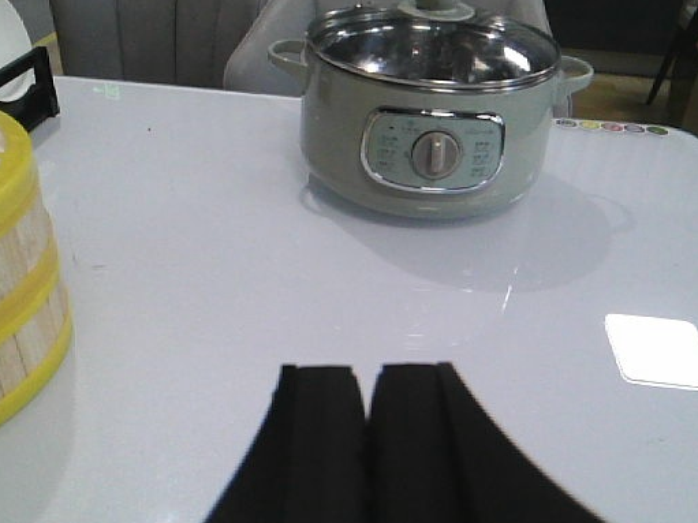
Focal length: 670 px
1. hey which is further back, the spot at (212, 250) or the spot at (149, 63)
The spot at (149, 63).
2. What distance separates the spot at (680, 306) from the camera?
545 mm.
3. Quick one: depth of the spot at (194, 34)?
1430 mm.
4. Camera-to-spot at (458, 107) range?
540 mm.
